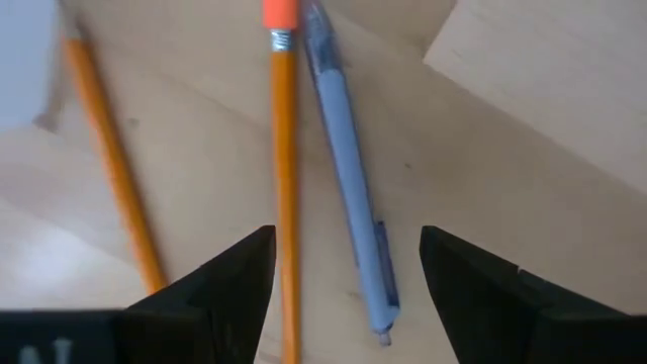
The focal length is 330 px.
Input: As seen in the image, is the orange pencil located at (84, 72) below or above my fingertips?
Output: above
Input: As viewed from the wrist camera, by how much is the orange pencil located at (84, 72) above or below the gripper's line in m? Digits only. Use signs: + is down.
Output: -0.052
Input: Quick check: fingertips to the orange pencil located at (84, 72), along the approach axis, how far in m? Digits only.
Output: 0.033
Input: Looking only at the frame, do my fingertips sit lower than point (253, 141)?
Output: yes
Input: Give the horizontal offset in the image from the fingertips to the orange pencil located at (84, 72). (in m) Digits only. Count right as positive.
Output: -0.100
